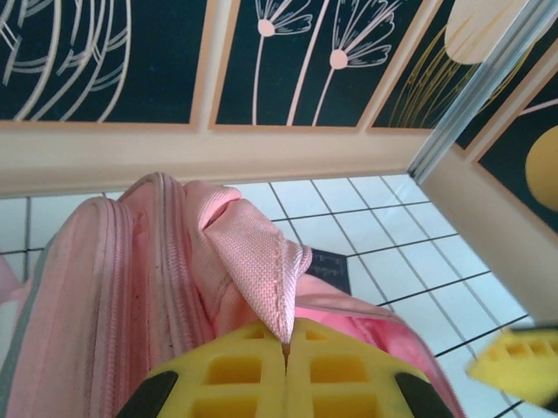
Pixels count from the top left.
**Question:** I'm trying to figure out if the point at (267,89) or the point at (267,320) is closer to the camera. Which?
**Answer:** the point at (267,320)

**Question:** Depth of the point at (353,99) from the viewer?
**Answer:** roughly 66.0 centimeters

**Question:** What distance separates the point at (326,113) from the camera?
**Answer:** roughly 66.0 centimeters

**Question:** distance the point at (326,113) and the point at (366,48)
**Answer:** roughly 13.2 centimeters

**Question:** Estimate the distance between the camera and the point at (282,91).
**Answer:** roughly 58.1 centimeters

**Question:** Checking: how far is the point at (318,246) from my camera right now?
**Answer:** roughly 61.2 centimeters

